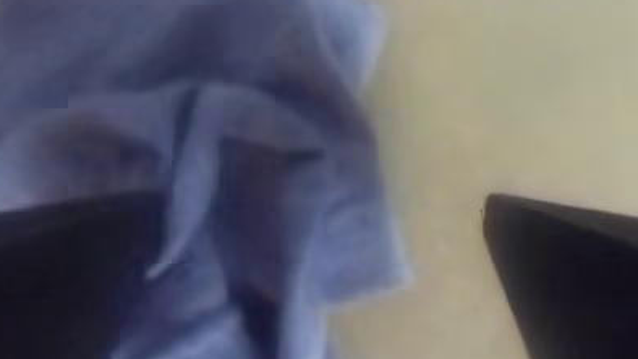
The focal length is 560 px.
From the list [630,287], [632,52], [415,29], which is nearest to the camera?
[630,287]

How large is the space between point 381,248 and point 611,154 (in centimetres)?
6.3

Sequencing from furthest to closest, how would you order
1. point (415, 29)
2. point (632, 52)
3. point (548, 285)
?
point (415, 29) > point (632, 52) > point (548, 285)

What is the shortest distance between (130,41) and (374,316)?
11.1 centimetres

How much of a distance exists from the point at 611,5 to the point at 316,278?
0.106m

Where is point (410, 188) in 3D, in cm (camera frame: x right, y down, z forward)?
(2.4, 0.3, 14.6)

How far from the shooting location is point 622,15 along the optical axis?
129 mm

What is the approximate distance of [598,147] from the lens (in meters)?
0.130

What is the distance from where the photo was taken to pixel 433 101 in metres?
0.147

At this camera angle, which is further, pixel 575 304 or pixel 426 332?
pixel 426 332

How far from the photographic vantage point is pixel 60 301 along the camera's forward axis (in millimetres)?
78

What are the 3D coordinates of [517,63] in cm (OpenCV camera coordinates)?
(5.3, -2.9, 13.9)

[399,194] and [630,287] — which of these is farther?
[399,194]

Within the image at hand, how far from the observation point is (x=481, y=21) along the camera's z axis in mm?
144

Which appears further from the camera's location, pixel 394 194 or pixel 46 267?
pixel 394 194

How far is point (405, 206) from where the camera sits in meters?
0.144

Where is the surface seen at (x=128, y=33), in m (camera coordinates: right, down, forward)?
(-0.062, -0.045, 0.167)

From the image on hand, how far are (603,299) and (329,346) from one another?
3.29 inches

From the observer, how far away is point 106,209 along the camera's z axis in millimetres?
91

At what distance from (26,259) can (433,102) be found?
0.361 ft

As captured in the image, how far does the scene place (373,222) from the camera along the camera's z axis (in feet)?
0.459

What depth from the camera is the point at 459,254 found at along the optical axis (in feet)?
0.459

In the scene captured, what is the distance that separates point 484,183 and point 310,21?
0.062 metres
